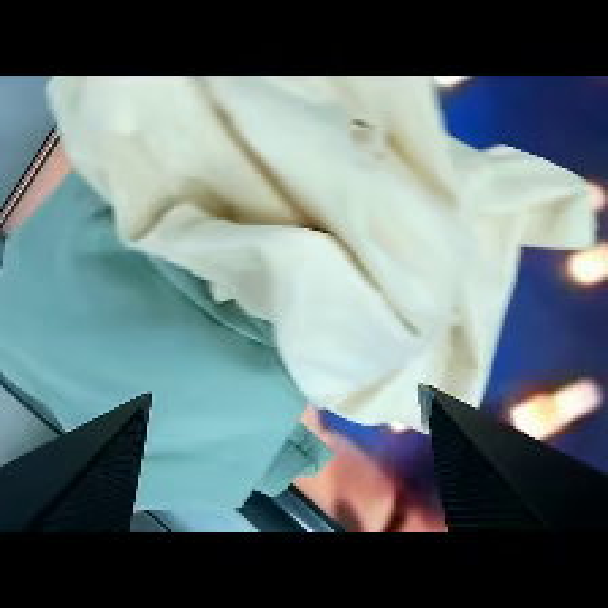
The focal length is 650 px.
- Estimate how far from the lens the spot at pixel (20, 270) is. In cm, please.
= 37.1
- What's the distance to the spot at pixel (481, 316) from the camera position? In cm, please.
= 32.7
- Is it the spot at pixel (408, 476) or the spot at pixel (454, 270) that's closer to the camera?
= spot at pixel (454, 270)
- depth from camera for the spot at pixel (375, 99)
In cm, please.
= 30.0
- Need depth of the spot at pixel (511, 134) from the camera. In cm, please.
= 32.8
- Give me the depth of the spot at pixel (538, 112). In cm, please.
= 32.3
